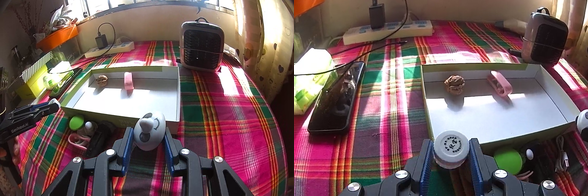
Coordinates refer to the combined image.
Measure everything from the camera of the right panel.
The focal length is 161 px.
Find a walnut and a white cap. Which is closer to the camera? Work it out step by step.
Walnut: pixel (454, 82), depth ≈ 23.2 cm
White cap: pixel (451, 150), depth ≈ 11.1 cm
Depths: 11.1 < 23.2
Closer to the camera: white cap
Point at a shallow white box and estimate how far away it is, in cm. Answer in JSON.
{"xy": [552, 95], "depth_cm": 26.6}
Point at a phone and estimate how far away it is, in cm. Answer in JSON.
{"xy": [337, 97], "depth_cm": 21.2}
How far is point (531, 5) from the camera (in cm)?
53.5
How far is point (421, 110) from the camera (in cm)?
22.2
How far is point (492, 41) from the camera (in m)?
0.43
